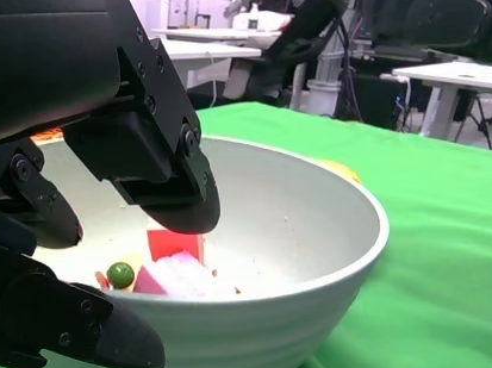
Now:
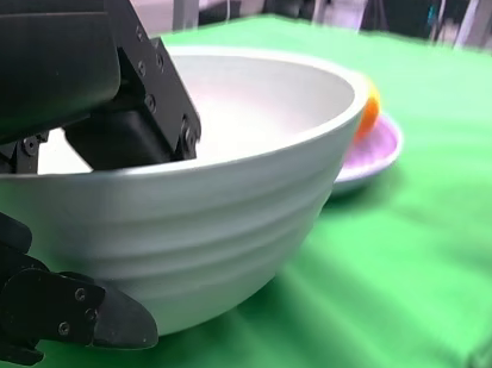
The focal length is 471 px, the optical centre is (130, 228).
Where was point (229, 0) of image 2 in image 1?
[215, 82]
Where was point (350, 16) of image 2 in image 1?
[325, 102]
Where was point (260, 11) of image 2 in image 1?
[242, 95]
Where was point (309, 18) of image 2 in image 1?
[287, 103]
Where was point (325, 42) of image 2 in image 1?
[305, 127]
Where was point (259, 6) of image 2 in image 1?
[241, 91]
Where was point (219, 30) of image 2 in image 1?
[207, 113]
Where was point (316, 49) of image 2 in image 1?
[299, 134]
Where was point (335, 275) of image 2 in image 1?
[332, 350]
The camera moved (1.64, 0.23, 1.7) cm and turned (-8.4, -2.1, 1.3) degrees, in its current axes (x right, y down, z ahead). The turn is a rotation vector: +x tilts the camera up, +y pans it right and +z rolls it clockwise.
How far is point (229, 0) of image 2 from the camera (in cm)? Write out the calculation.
Same point in image 1: (215, 82)
Lens distortion: small
Without the rotation = (215, 82) rotated by (8.4, 2.1, -1.3) degrees = (234, -2)
Parallax in x = 234 - 229 = 5 px, too small to triangulate
Estimated depth ≈ 188.6 cm
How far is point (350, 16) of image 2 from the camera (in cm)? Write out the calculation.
Same point in image 1: (325, 102)
Lens distortion: small
Without the rotation = (325, 102) rotated by (8.4, 2.1, -1.3) degrees = (353, 17)
Parallax in x = 353 - 350 = 3 px, too small to triangulate
Estimated depth ≈ 249.3 cm
